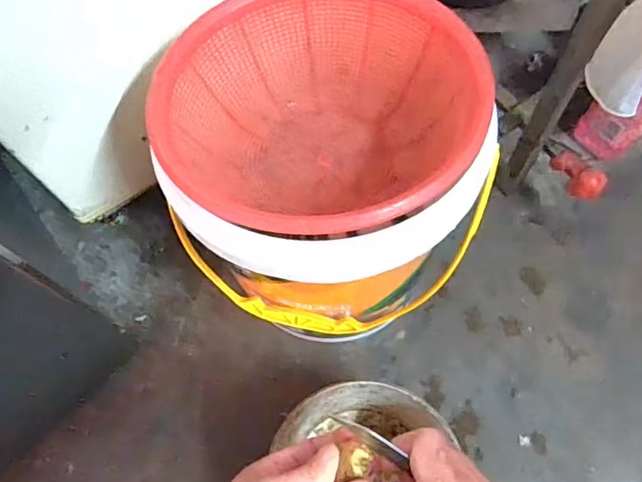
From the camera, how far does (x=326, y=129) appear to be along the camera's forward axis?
591 millimetres

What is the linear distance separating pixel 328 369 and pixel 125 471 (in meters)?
0.306

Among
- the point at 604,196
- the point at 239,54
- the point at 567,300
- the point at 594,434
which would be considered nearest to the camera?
the point at 239,54

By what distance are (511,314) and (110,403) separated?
0.582 metres

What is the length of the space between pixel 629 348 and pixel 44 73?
80.5 cm

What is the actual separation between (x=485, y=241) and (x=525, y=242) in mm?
62

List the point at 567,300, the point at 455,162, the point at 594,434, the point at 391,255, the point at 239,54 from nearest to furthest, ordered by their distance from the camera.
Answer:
1. the point at 455,162
2. the point at 391,255
3. the point at 239,54
4. the point at 594,434
5. the point at 567,300

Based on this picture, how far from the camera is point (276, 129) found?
0.589 meters

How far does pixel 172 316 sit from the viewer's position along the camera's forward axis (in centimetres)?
75.3

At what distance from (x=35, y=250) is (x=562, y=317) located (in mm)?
778

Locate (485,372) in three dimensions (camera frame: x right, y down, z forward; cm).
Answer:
(22.7, 18.2, 69.8)

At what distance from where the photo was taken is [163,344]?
73.2cm

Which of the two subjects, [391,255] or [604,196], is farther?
[604,196]

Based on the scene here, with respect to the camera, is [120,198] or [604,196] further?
[604,196]

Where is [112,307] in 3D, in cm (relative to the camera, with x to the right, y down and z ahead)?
(-32.1, 10.3, 77.7)

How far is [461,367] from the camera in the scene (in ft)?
2.309

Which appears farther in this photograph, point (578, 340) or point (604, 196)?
point (604, 196)

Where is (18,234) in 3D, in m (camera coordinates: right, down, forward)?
(-0.424, -0.008, 0.712)

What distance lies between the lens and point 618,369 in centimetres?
69.4

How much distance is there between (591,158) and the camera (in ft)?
2.762

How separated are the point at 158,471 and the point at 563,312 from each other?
2.007 ft

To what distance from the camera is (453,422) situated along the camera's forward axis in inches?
26.26

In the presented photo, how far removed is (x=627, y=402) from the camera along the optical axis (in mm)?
674
